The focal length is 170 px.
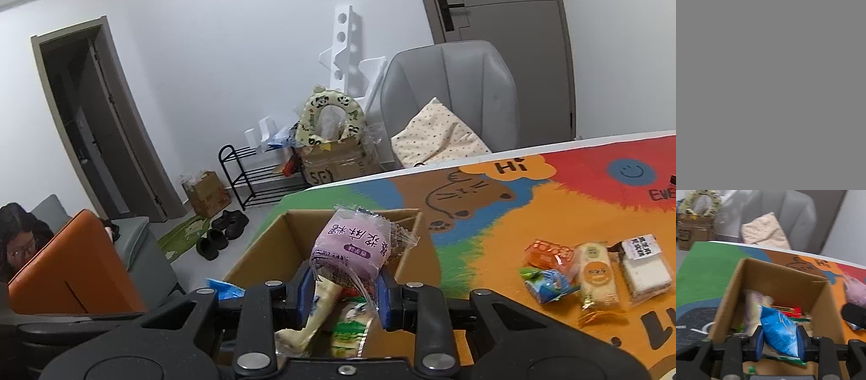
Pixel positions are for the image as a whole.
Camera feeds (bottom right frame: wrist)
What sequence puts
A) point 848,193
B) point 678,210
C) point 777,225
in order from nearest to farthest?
point 777,225 < point 678,210 < point 848,193

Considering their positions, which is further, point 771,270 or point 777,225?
point 777,225

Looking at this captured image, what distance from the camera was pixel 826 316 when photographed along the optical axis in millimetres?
270

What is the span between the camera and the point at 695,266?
0.396 meters

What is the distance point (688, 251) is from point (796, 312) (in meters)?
1.744

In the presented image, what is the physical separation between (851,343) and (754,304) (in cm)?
20.3

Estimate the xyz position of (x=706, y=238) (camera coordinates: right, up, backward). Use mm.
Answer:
(-670, 475, -1619)

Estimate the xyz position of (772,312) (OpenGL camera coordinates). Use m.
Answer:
(0.002, -0.024, -0.147)

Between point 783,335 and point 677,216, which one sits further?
point 677,216

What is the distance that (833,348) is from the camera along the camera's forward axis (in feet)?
0.275

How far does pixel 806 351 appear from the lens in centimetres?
9.7

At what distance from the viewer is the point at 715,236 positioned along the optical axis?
1759mm

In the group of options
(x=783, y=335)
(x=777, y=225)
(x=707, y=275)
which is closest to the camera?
(x=783, y=335)

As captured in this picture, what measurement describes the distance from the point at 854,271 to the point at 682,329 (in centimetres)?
60.3

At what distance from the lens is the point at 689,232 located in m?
1.549

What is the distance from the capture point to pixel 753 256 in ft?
1.620

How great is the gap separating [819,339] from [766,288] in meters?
0.208

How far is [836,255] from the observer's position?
6.099ft

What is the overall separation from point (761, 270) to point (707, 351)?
212mm

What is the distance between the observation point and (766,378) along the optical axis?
6.0 centimetres

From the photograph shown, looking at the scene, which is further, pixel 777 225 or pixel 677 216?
pixel 677 216

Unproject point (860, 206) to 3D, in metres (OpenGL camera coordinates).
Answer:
(0.912, 0.827, -1.450)

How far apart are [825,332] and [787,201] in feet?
3.209
